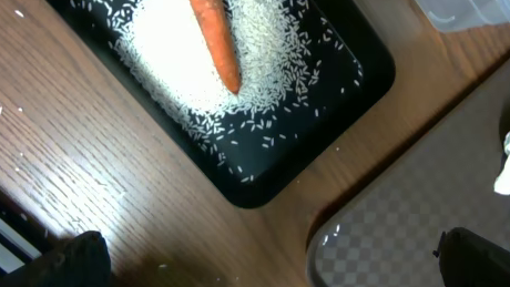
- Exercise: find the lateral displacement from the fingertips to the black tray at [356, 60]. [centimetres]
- right: 8.0cm
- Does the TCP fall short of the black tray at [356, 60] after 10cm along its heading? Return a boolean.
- true
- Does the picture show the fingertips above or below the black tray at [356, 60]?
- below
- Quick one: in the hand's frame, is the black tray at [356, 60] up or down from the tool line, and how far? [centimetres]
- down: 2.6cm
